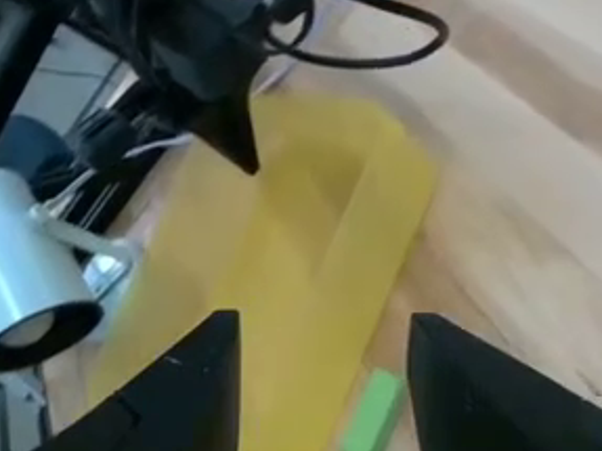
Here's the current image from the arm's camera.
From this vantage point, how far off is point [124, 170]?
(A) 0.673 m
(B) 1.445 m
A
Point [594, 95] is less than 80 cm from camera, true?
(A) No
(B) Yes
B
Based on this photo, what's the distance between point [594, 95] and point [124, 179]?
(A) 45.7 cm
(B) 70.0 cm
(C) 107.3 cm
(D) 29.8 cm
A
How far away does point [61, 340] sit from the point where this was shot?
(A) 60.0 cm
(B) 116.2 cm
A
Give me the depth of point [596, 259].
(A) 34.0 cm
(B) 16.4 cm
A
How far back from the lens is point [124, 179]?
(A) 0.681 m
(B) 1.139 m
A
